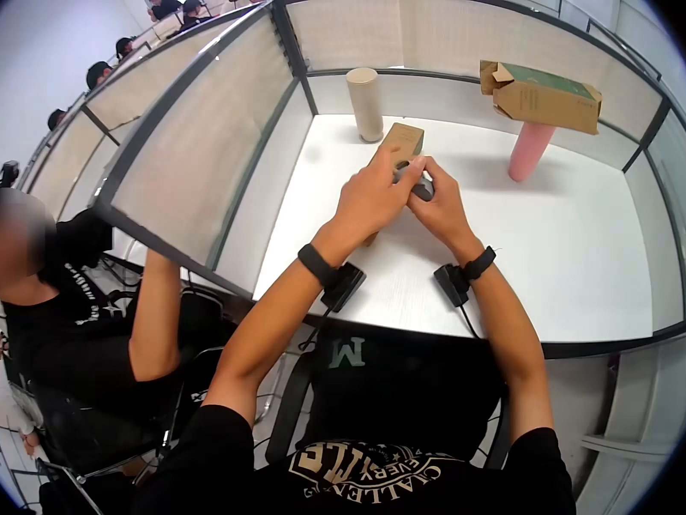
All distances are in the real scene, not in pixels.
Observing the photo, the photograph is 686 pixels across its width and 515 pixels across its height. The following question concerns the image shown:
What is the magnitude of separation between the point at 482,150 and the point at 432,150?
121 millimetres

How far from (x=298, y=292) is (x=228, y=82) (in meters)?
0.318

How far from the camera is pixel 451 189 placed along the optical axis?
1.155 ft

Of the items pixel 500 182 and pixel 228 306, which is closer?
pixel 500 182

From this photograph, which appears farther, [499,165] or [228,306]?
[228,306]

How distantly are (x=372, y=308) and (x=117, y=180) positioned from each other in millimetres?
388

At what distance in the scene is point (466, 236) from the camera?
1.163 feet

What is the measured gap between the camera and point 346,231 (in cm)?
31.6

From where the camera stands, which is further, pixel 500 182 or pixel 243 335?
pixel 500 182

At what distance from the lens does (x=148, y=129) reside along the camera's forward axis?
0.190 meters

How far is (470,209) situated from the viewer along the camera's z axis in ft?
1.552

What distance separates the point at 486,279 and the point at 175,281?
1.457ft

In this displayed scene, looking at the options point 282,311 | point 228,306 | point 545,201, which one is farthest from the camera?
point 228,306

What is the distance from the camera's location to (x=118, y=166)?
0.548 feet

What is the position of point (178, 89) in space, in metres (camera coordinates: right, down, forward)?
(-0.181, -0.187, 0.207)

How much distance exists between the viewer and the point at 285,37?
392 mm

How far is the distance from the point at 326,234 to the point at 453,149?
368 millimetres

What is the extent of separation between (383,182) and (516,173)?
0.348 metres

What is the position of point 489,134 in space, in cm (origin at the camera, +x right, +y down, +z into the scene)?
(35.3, -28.6, 50.7)

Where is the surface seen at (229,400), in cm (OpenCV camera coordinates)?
(-12.8, 16.7, 25.2)

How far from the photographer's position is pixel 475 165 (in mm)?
483

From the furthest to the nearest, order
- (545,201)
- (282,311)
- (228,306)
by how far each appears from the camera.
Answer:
(228,306) > (545,201) > (282,311)

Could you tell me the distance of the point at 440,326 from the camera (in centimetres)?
40.3
